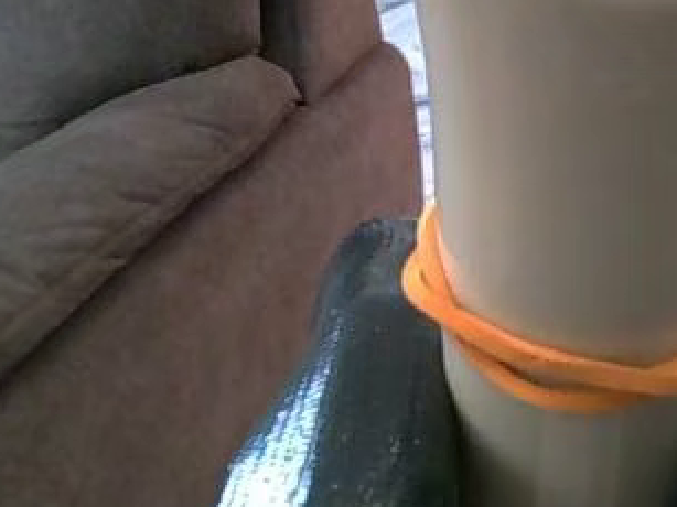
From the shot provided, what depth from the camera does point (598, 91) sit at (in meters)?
0.067

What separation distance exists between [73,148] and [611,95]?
0.854 metres

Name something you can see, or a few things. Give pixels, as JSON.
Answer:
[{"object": "orange rubber band", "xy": [578, 360]}]

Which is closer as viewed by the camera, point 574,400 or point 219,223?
point 574,400

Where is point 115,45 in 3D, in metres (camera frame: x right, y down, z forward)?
(-0.221, -0.212, 0.945)

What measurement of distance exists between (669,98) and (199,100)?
87.3cm

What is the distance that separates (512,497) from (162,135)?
839mm

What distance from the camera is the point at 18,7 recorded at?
990mm

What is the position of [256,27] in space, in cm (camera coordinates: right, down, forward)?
(-8.6, -24.4, 98.4)

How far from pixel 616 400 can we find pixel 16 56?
103.1 centimetres

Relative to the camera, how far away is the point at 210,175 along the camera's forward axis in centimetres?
88.6

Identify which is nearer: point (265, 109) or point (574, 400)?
point (574, 400)

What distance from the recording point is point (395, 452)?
61mm

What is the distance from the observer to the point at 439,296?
6.4 cm

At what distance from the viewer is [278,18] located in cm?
100.0

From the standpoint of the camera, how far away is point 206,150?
0.886 m

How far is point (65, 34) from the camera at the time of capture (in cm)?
96.1

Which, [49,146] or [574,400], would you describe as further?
[49,146]
